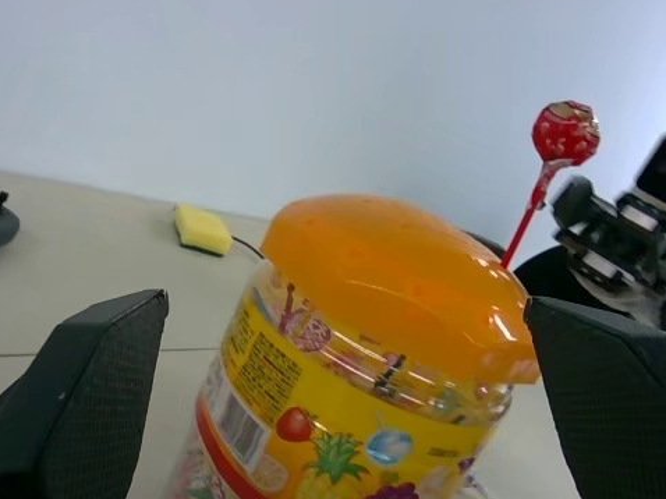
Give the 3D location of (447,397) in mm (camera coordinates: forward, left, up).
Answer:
(171, -36, -46)

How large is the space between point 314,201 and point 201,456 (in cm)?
10.6

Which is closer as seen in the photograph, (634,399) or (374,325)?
(634,399)

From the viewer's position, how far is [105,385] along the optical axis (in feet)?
0.228

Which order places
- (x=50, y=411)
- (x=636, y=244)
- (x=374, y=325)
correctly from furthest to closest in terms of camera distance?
(x=636, y=244) → (x=374, y=325) → (x=50, y=411)

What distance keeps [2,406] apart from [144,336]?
2.9 centimetres

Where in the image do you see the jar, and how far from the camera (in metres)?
(350, 430), 0.170 metres

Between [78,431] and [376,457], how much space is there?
12.7 centimetres

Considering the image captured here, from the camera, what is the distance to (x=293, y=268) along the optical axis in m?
0.176

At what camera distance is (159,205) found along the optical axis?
0.648 m

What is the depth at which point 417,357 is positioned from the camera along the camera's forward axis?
0.542ft

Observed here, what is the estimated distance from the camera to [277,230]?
0.188 metres

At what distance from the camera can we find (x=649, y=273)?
1.122 ft

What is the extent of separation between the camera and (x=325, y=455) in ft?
0.569

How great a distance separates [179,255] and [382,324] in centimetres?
42.3

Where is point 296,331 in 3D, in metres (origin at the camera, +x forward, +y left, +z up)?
(0.172, 0.012, -0.026)

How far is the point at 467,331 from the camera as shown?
0.165 m
